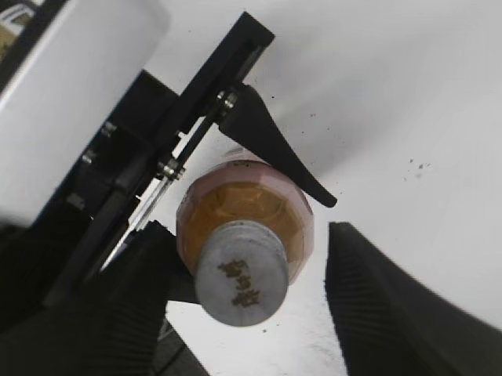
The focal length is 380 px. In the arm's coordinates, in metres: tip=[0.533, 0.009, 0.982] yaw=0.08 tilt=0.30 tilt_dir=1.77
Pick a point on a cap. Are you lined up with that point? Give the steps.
Cap: pixel (241, 273)
Where the gripper would land: (249, 253)
Error right in the image ≈ -0.002 m
Error up in the image ≈ -0.003 m
Image right, in the arm's axes = (cos(yaw), sin(yaw)) = (cos(0.08), sin(0.08)) = (0.997, 0.080)
Image up, in the arm's axes = (-sin(yaw), cos(yaw)) = (-0.080, 0.997)
Move = error right × image right + error up × image up = -0.002 × (0.997, 0.080) + (-0.003) × (-0.080, 0.997) = (-0.002, -0.003) m
New position = tip + move = (0.533, 0.009) + (-0.002, -0.003) = (0.531, 0.006) m
Length of the move = √((-0.002)² + (-0.003)²) = 0.004 m
Lined up (within 0.02 m)? 0.004 < 0.02, so yes
